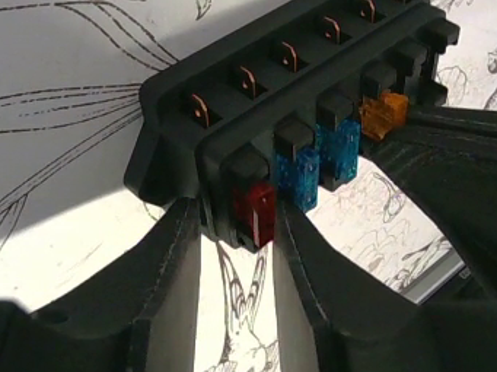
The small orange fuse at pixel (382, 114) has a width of 1.2 cm.
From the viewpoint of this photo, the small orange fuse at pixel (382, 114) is 15.6 cm away.
